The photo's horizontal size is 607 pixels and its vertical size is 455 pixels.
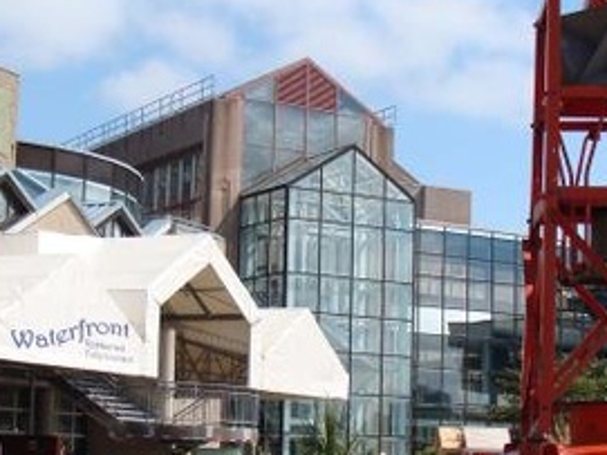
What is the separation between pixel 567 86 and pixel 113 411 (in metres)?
23.5

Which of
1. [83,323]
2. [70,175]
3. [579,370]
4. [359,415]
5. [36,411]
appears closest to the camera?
[579,370]

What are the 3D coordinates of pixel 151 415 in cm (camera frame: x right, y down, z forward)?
(-336, 415, 3203)

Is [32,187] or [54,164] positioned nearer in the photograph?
[32,187]

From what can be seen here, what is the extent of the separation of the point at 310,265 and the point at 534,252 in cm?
5093

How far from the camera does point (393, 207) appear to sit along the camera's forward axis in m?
62.1

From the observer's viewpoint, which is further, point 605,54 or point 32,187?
point 32,187

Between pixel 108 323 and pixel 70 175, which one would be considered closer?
pixel 108 323

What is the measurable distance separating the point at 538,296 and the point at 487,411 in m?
56.2

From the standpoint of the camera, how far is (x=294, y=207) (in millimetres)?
60152

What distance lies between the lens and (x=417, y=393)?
64.6 meters

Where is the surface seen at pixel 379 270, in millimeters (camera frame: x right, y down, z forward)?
(3207, 1797, 61521)

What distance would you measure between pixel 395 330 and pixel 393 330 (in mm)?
163

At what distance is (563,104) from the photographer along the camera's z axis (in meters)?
8.85

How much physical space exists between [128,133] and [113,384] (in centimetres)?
4254

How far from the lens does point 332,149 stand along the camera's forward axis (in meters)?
67.2

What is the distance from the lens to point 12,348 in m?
25.1

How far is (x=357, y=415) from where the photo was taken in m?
60.0

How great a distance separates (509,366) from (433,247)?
6472 mm

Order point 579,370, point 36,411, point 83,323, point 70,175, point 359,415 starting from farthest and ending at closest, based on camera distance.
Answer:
point 359,415 → point 70,175 → point 36,411 → point 83,323 → point 579,370

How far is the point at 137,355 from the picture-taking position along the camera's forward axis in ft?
94.1

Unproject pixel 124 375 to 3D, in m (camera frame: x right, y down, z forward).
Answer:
(-3.64, 3.01, 29.56)

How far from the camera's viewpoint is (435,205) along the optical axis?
77.7m
